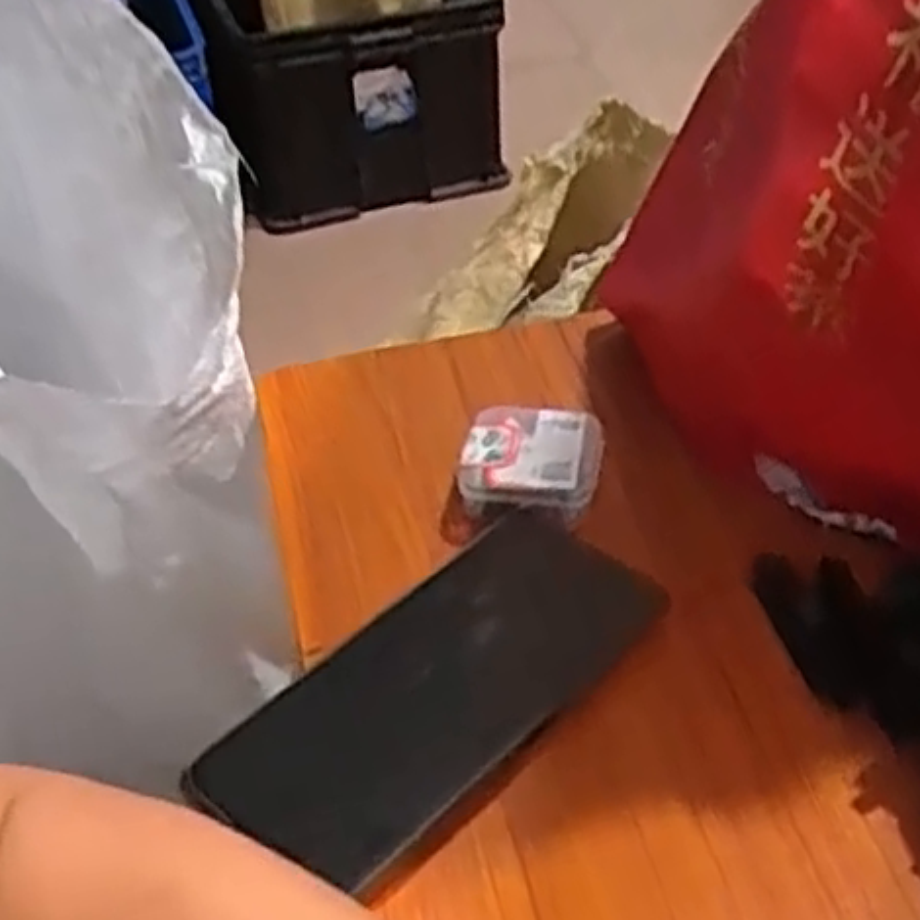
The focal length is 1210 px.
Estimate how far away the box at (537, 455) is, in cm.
49.7
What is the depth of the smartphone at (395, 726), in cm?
42.1
